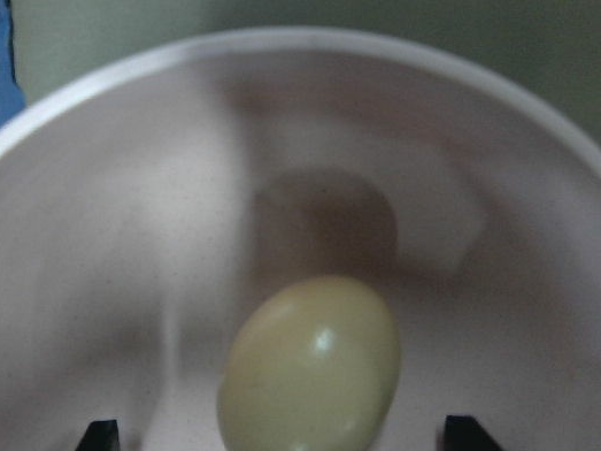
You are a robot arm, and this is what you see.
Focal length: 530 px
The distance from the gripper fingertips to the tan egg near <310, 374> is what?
1.5 inches.
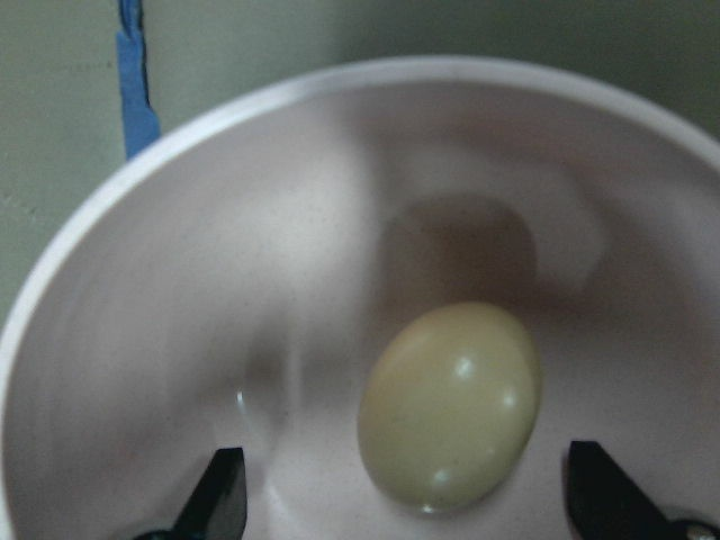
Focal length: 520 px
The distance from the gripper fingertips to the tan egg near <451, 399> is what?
1.7 inches.
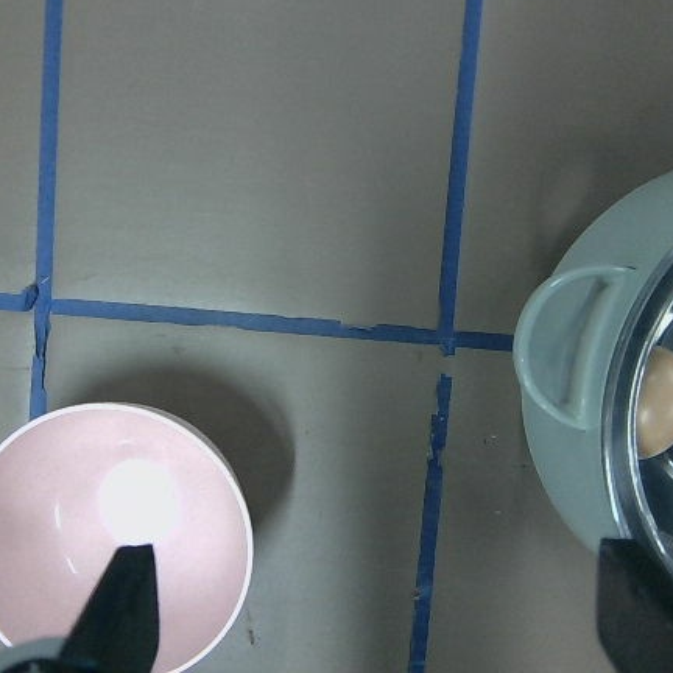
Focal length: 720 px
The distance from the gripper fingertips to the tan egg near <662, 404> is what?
9.7 inches.
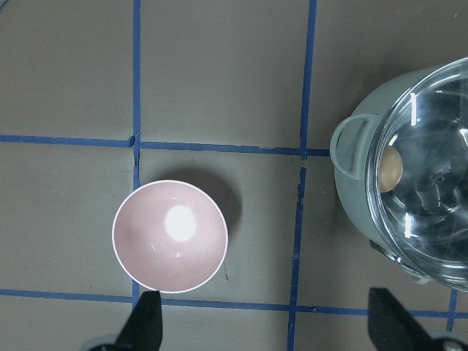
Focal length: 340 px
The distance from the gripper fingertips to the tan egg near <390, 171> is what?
12.1 inches.
